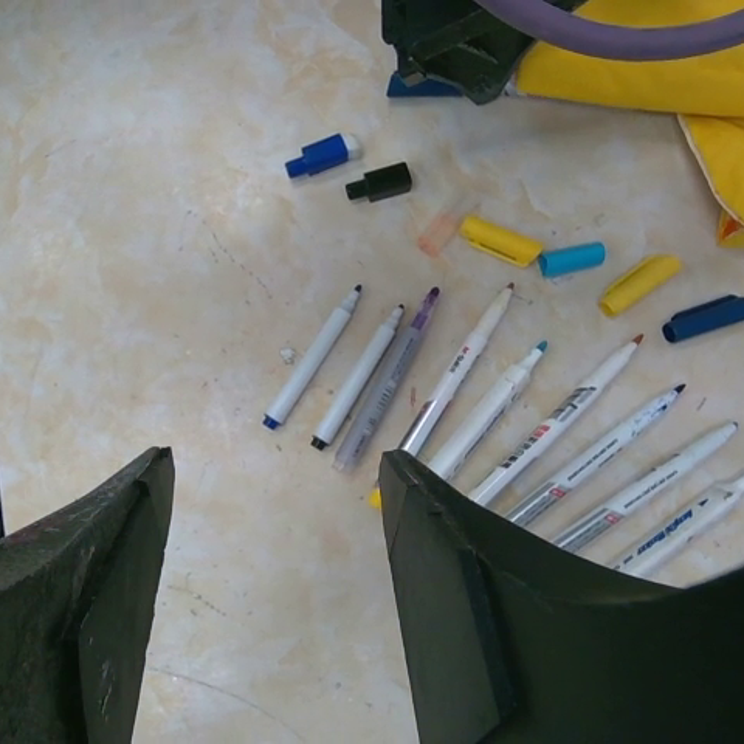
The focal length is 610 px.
How far do I need to slide sideways to line up with the blue cap at <571, 259>? No need to be exact.
Seen from the wrist camera, the blue cap at <571, 259> is offset from the fingertips by 0.14 m right.
Estimate the straight-line distance from the gripper tips to the white pen at <285, 402>. No need to be exact.
The white pen at <285, 402> is located 0.16 m from the end effector's fingertips.
Along the direction of approach, how far does the blue cap at <571, 259> lie ahead of the tips? No need to be exact.
Moving straight along its axis, the tool tip reaches the level of the blue cap at <571, 259> after 0.16 m.
